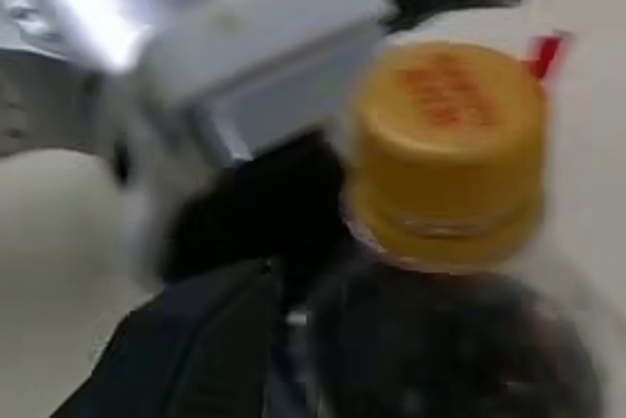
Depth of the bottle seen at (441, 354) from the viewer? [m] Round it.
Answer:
approx. 0.14 m
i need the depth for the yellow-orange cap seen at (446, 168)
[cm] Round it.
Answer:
approx. 12 cm
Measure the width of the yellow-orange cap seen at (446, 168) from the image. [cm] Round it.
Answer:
approx. 3 cm
